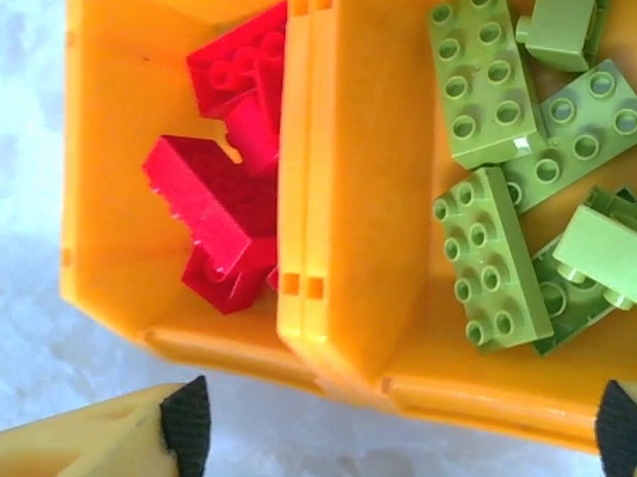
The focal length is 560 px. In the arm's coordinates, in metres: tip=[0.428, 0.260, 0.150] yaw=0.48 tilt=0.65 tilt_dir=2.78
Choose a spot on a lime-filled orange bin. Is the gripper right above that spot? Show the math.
Lime-filled orange bin: pixel (370, 280)
Spot straight below the gripper: (541, 310)
Offset right in the picture ~ -0.052 m
Offset up in the picture ~ 0.010 m
Picture right, in the arm's axes = (cos(yaw), sin(yaw)) = (cos(0.48), sin(0.48)) = (0.887, 0.462)
Picture up, in the arm's axes = (-sin(yaw), cos(yaw)) = (-0.462, 0.887)
Move = offset right * picture right + offset up * picture up = -0.052 * (0.887, 0.462) + 0.010 * (-0.462, 0.887) = (-0.051, -0.015) m
New position = tip + move = (0.428, 0.260) + (-0.051, -0.015) = (0.377, 0.245) m
Length of the move = sqrt((-0.051)**2 + (-0.015)**2) = 0.053 m
Lined up (within 0.02 m)? 0.053 >= 0.02, so no
